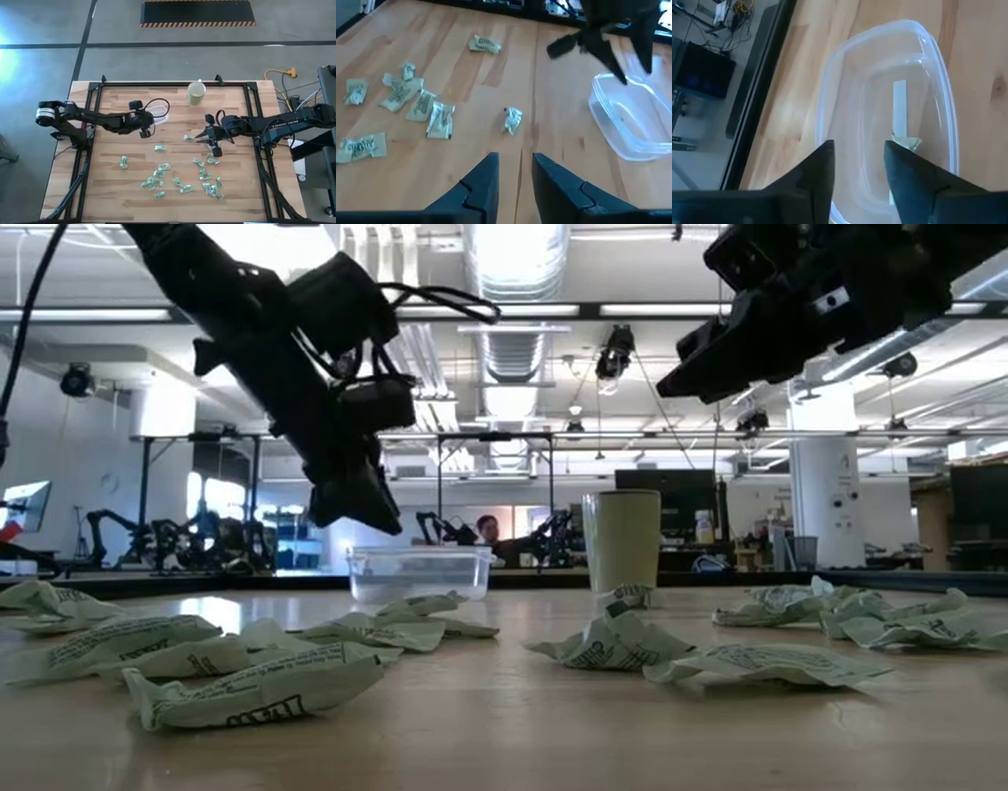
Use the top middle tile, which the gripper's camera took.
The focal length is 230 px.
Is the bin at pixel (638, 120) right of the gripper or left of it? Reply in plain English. right
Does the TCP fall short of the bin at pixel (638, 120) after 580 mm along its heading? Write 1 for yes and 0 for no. 0
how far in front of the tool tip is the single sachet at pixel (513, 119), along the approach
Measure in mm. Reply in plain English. 211 mm ahead.
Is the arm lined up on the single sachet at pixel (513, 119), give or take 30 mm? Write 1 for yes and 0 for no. 0
